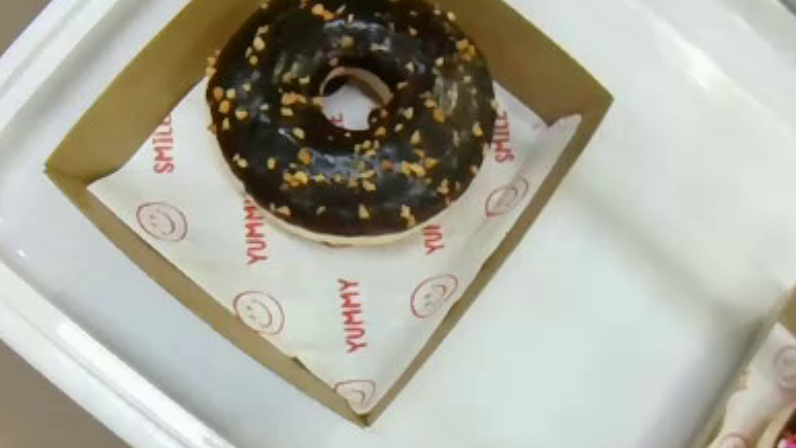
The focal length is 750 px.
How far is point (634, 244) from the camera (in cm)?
26.7
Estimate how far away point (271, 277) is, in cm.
24.6
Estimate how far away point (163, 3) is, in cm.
25.3
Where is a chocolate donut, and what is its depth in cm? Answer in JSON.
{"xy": [339, 184], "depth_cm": 21.8}
